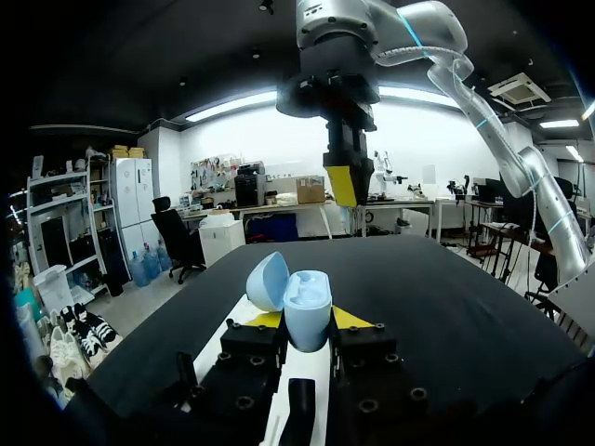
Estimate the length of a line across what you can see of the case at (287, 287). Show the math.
True size: about 5.3 cm
Edges: (261, 260), (327, 328)
Size in the image = sqrt((327 - 261)^2 + (328 - 260)^2) = 95 px
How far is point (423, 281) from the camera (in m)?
0.339
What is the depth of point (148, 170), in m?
2.388
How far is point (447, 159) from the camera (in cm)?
263.7
